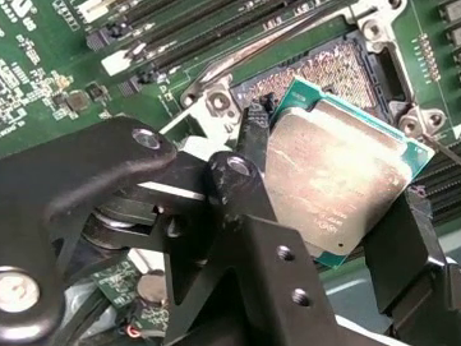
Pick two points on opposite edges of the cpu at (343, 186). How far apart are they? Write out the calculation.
Real span ~ 4.0 cm
Edge pixels: (268, 145), (386, 210)
Span in the image = sqrt((386 - 268)**2 + (210 - 145)**2) = 135 px
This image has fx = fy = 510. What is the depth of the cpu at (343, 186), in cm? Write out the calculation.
Distance from the camera = focal length * real span / span in the image = 510 * 4.0 / 135 = 15.1 cm
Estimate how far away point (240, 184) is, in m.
0.111
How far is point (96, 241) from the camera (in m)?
0.108
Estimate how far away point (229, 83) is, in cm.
21.4
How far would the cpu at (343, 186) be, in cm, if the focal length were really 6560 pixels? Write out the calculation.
Distance from the camera = focal length * real span / span in the image = 6560 * 4.0 / 135 = 194.4 cm
